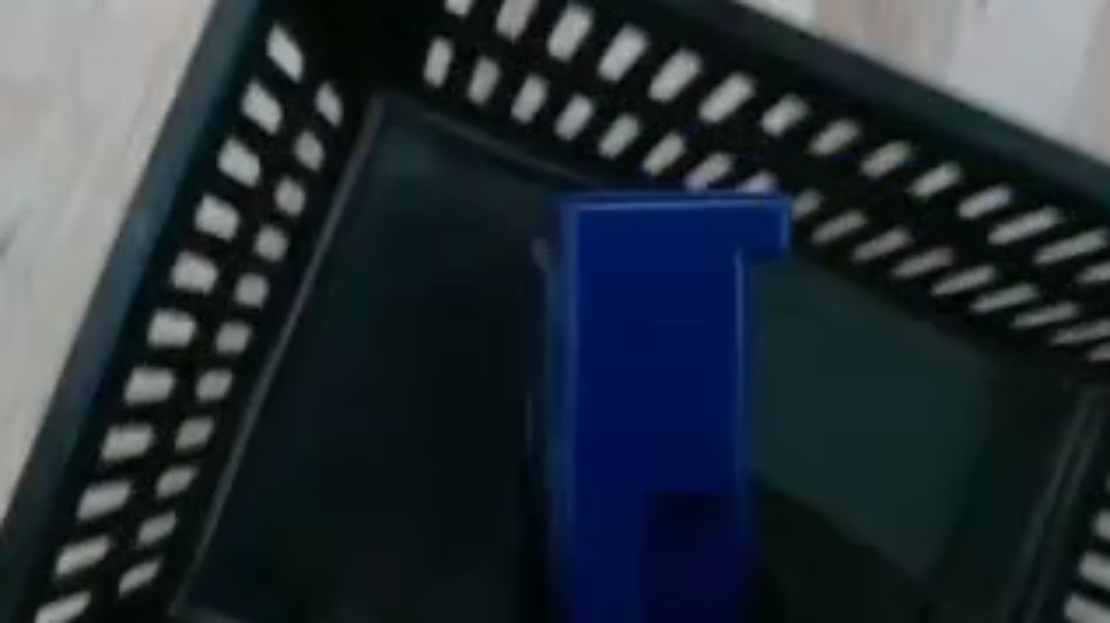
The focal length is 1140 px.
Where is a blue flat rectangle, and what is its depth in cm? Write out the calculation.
Pixel: (667, 421)
Edges: (547, 548), (747, 556)
Size in the image = √((747 - 547)² + (556 - 548)²) = 200 px
Physical size ≈ 1.4 cm
Depth = focal length × physical size / size in the image = 1140 × 1.4 / 200 = 8.0 cm
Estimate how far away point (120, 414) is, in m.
0.125
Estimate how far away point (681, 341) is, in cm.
7.8
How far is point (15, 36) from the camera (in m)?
0.164
